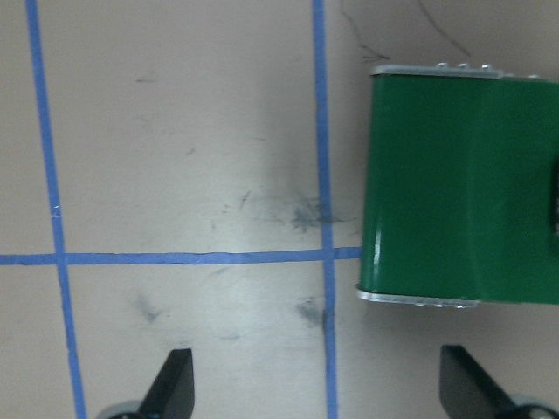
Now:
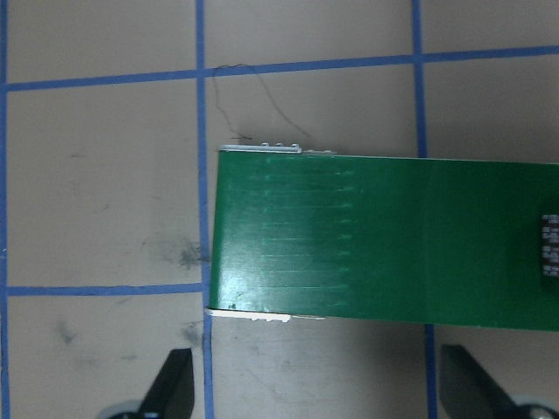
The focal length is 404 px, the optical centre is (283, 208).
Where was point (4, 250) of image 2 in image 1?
[57, 208]
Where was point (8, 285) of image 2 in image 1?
[67, 250]
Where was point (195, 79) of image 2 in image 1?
out of view
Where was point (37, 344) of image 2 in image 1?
[112, 323]
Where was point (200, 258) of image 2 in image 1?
[320, 219]
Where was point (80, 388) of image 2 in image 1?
hidden
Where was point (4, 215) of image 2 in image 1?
[55, 162]
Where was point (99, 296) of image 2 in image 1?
[188, 265]
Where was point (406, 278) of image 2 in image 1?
out of view
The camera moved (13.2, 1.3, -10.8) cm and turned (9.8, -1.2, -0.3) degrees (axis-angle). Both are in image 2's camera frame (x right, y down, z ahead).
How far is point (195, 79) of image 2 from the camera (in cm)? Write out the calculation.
Match in image 1: out of view, so can't triangulate
Estimated depth ≈ 46.2 cm
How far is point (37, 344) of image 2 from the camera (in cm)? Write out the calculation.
Match in image 1: (112, 323)
Lens distortion: small
With the camera's turn undone = (112, 323) rotated by (-9.8, 1.2, 0.3) degrees = (110, 400)
Shift in x = 110 - 37 = 73 px
Pixels from centre = 110 - 283 = -173 px
Depth = (focal length * move right - pixels from centre * move ahead) / shift = (404 * 13.2 - (-173) * (-10.8)) / 73 = (5332.8 - 1868.4) / 73 = 3464.4 / 73 = 47.5 cm
